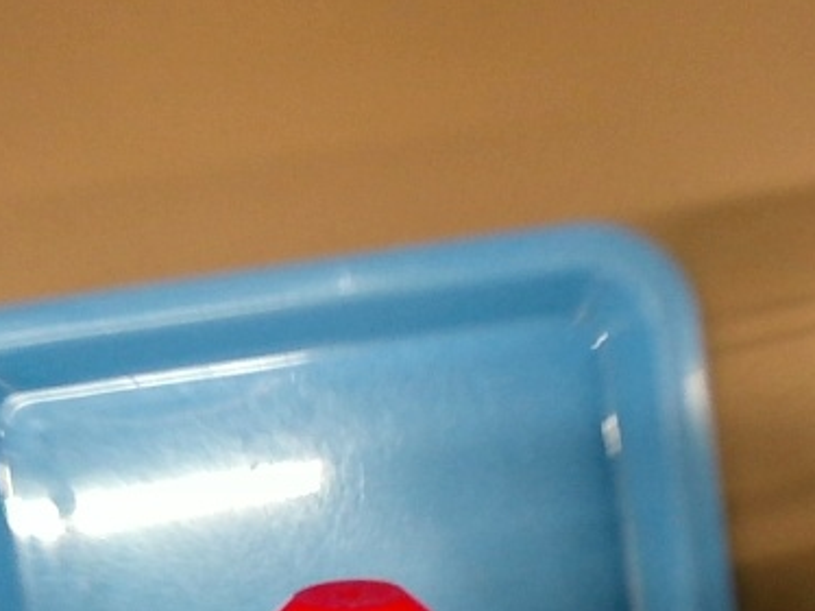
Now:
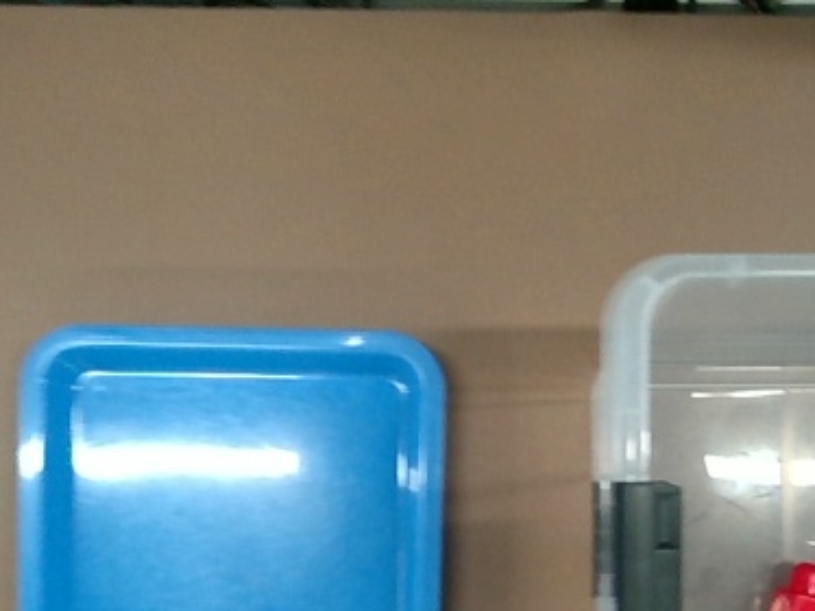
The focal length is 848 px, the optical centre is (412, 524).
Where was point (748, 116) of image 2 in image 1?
out of view
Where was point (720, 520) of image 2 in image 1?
out of view
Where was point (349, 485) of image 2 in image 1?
[522, 528]
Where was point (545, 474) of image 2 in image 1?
out of view
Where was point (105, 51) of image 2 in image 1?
out of view
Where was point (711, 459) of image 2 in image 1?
out of view
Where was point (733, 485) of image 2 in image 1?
out of view
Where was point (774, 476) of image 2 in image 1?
out of view
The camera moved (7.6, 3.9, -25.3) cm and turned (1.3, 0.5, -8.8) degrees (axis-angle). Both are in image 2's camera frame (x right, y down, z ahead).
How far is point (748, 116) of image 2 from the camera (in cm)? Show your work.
In image 1: out of view, so can't triangulate
Depth ≈ 54.0 cm
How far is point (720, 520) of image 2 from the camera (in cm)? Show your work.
In image 1: out of view, so can't triangulate
Depth ≈ 54.9 cm
